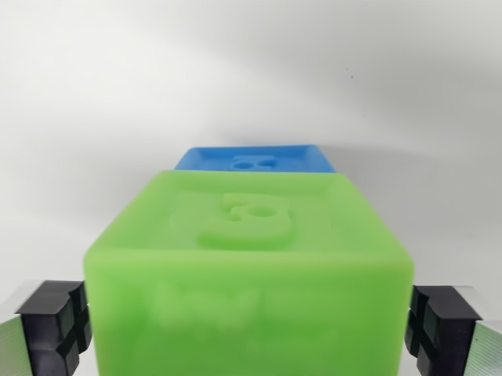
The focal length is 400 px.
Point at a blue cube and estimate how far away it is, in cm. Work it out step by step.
Position in the image: (295, 158)
Edges: (183, 156), (326, 159)
Apparent size = √((326 − 183)² + (159 − 156)²) = 143 px
Real size ≈ 5.4 cm
Depth = focal length × real size ÷ apparent size = 400 × 5.4 ÷ 143 = 15.1 cm
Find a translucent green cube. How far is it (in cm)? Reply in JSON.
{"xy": [225, 273], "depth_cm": 6.9}
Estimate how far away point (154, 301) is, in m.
0.068
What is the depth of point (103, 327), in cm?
7.0
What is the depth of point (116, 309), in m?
0.068
